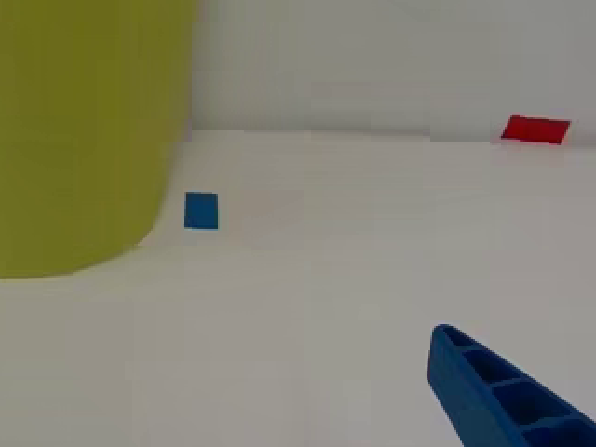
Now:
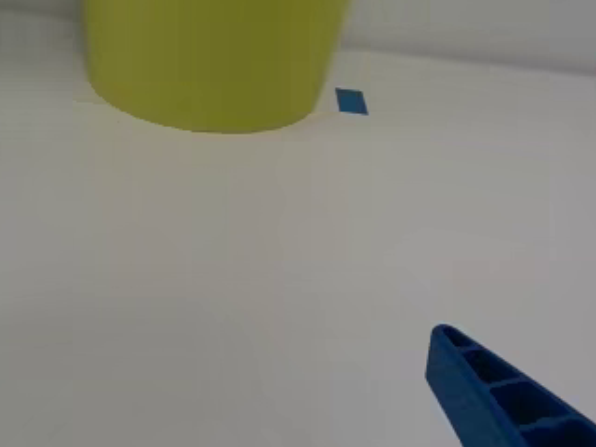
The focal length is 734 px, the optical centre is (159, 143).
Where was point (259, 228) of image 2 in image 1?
[46, 433]
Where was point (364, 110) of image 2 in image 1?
[214, 223]
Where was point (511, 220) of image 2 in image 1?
[369, 380]
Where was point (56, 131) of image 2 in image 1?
out of view
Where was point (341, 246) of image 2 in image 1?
out of view
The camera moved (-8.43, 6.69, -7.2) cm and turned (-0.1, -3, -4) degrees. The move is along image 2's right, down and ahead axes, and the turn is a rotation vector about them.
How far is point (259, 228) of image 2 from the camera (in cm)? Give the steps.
In image 1: (46, 433)
Lens distortion: small
Without the rotation = (46, 433) rotated by (0.1, 3, 4) degrees = (65, 422)
Parallax in x = 65 - 259 = -194 px
Pixels from centre = 65 - 159 = -94 px
Depth = (focal length * move right - pixels from centre * move ahead) / parallax = (734 * (-8.43) - (-94) * (-7.2)) / (-194) = (-6187.62 - 676.8) / (-194) = -6864.42 / (-194) = 35.4 cm
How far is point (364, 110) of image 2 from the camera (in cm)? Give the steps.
In image 1: (214, 223)
Lens distortion: small
Without the rotation = (214, 223) rotated by (0.1, 3, 4) degrees = (247, 227)
Parallax in x = 247 - 364 = -117 px
Pixels from centre = 247 - 159 = 88 px
Depth = (focal length * move right - pixels from centre * move ahead) / parallax = (734 * (-8.43) - 88 * (-7.2)) / (-117) = (-6187.62 - (-633.6)) / (-117) = -5554.02 / (-117) = 47.5 cm
